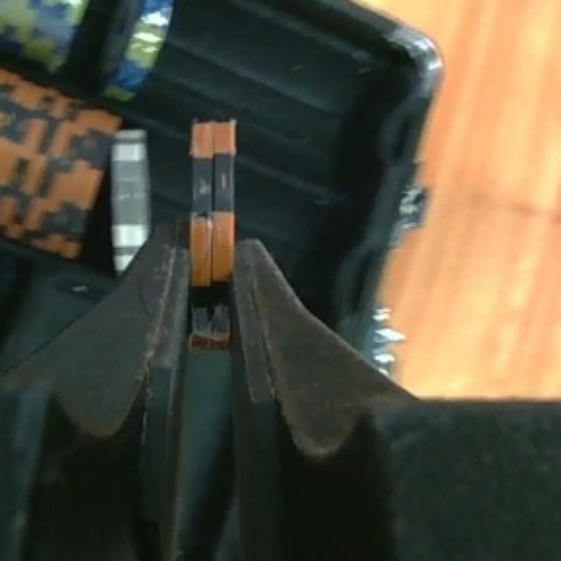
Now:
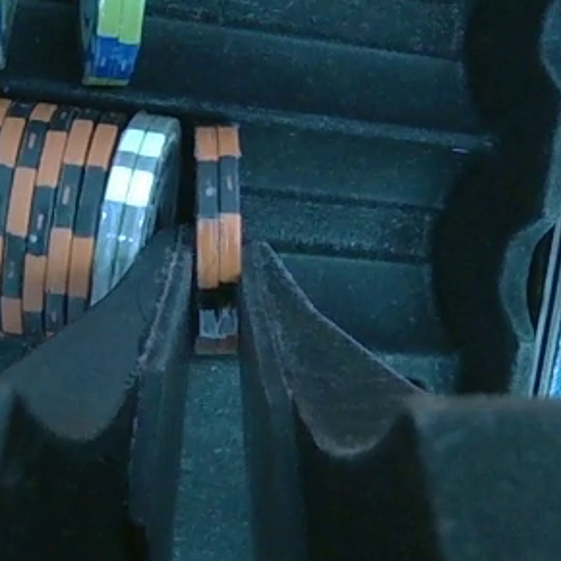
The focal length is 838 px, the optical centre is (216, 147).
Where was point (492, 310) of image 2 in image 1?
[328, 302]
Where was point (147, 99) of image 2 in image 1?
[135, 116]
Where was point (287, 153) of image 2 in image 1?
hidden
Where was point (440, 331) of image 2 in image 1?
hidden
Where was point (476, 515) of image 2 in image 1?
on the gripper
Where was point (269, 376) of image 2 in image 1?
on the gripper
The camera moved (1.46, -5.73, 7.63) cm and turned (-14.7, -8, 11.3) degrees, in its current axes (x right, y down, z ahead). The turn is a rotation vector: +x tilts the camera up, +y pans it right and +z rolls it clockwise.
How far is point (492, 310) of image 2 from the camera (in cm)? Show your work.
Match in image 1: (328, 302)
Lens distortion: small
Corrected for the turn = (328, 302) rotated by (14.7, 8, -11.3) degrees = (456, 50)
Parallax in y = 50 - 310 = -260 px
Pixels from centre = 50 - 147 = -97 px
Depth = (focal length * move down - pixels from centre * move ahead) / parallax = (838 * (-5.73) - (-97) * 7.63) / (-260) = (-4801.74 - (-740.11)) / (-260) = -4061.63 / (-260) = 15.6 cm
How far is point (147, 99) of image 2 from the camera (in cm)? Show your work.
Match in image 1: (135, 116)
Lens distortion: small
Corrected for the turn = (135, 116) rotated by (14.7, 8, -11.3) degrees = (225, -99)
Parallax in y = -99 - 99 = -198 px
Pixels from centre = -99 - 147 = -246 px
Depth = (focal length * move down - pixels from centre * move ahead) / parallax = (838 * (-5.73) - (-246) * 7.63) / (-198) = (-4801.74 - (-1876.98)) / (-198) = -2924.76 / (-198) = 14.8 cm
